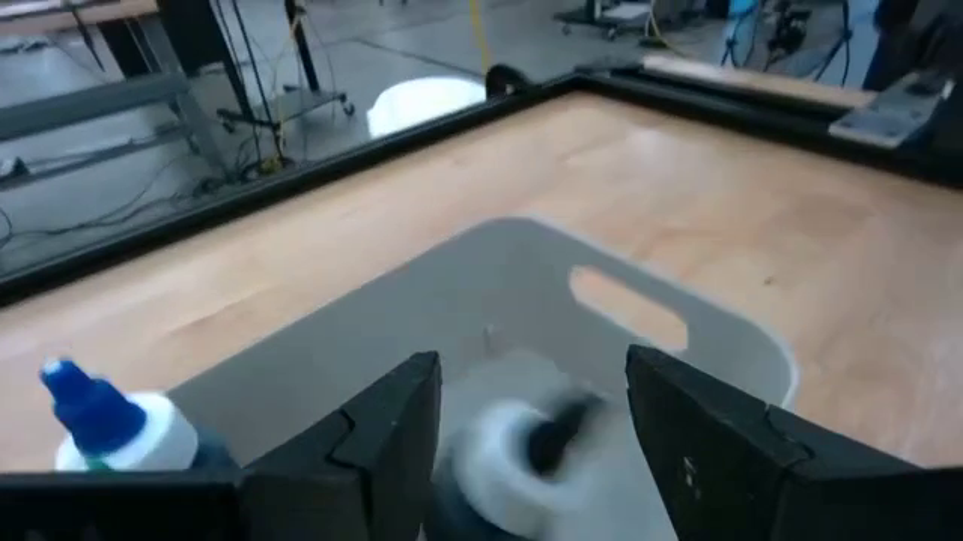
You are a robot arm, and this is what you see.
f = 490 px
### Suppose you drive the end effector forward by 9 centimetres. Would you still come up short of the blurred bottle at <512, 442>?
Nope

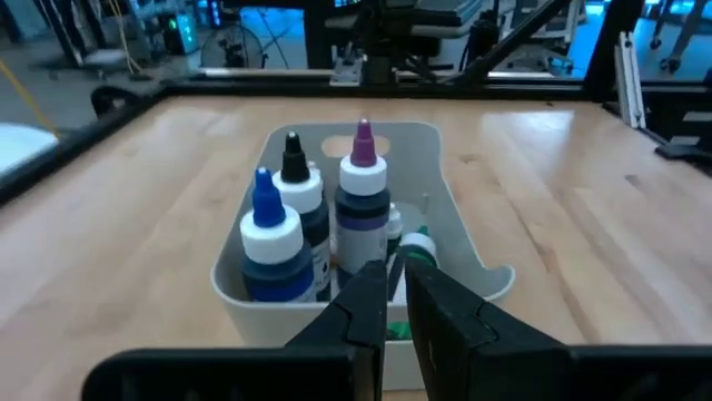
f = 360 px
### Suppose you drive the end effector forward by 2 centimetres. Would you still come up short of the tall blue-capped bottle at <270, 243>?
Yep

